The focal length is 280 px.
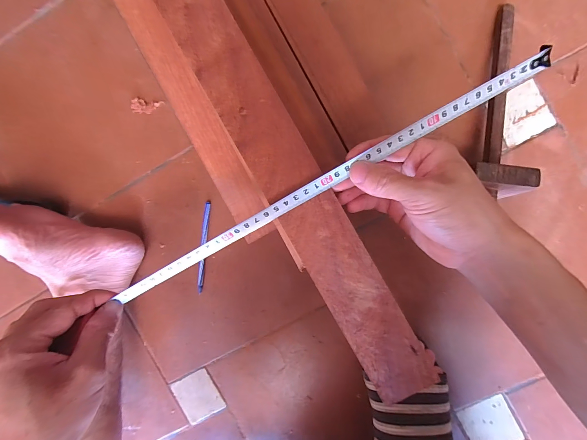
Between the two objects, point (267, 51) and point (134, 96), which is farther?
point (134, 96)

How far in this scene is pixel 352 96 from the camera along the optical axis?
0.34 m

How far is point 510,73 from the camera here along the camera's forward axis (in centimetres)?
22.3

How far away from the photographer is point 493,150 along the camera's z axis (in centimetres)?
34.4

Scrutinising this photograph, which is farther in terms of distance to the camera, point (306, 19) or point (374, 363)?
point (306, 19)

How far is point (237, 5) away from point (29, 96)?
14.12 inches

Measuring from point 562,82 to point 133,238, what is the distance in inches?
24.67

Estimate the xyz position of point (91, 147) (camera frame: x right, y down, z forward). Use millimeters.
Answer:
(-311, -112, 428)

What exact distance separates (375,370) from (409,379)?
0.100ft

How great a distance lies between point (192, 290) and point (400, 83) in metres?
0.42

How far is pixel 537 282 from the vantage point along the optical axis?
20.0cm

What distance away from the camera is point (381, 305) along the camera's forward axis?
9.65 inches

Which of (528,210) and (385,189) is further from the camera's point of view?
(528,210)

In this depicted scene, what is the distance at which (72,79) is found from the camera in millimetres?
425

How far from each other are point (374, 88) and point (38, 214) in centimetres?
51.4

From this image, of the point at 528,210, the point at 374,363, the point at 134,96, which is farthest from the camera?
the point at 134,96

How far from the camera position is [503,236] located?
0.20 metres

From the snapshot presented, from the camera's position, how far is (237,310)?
0.43 m

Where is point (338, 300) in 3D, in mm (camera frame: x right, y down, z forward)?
(40, 72, 249)

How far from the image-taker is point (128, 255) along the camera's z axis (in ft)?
1.30

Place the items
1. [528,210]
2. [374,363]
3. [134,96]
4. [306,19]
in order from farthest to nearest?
[134,96], [528,210], [306,19], [374,363]

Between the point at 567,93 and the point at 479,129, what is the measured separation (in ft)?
0.37

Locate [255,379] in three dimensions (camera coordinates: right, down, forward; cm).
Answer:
(-5.9, 24.9, 43.5)
